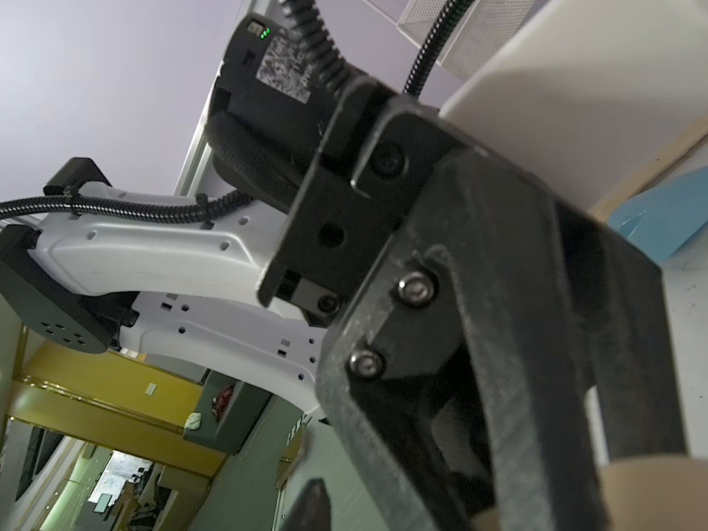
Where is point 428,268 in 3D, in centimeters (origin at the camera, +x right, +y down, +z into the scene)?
(1.5, 0.1, 8.1)

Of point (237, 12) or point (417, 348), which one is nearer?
point (417, 348)

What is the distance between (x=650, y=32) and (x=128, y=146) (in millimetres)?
689

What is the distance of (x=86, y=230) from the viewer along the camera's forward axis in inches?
10.92

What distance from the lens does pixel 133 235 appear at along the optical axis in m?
0.266

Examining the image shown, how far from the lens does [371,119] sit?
9.3 centimetres

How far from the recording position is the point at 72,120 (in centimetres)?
61.7

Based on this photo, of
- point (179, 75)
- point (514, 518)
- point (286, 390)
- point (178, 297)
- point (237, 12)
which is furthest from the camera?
point (179, 75)

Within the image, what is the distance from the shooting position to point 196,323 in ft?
1.162

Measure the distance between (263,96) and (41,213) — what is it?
0.764ft

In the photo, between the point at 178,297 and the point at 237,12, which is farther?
the point at 237,12

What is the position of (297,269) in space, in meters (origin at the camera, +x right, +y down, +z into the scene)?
(-0.014, 0.001, 0.107)

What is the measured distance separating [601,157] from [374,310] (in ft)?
0.210

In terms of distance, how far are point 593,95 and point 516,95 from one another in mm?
16

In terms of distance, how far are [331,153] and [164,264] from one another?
0.661ft

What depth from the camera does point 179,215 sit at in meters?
0.264

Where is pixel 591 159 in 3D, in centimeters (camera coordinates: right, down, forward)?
(5.8, -2.4, 9.4)

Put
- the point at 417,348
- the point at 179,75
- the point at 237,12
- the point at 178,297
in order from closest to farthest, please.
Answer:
the point at 417,348 → the point at 178,297 → the point at 237,12 → the point at 179,75

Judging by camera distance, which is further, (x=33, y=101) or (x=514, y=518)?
(x=33, y=101)

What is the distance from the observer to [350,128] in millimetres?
93

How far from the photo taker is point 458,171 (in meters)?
0.076

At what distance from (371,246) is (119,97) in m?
0.633

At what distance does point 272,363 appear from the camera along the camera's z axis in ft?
1.211
